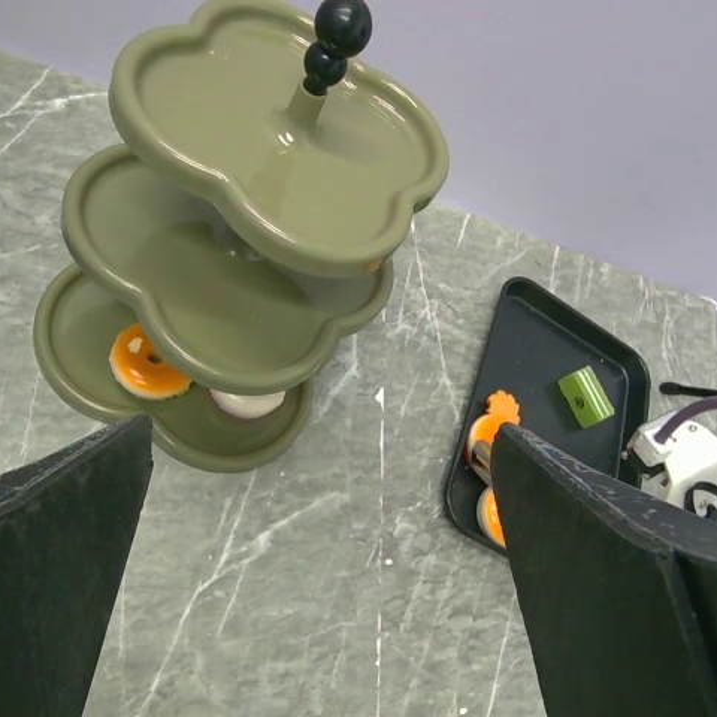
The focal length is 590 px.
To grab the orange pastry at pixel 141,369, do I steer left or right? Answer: left
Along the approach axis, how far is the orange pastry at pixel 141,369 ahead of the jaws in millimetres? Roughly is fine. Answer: 217 mm
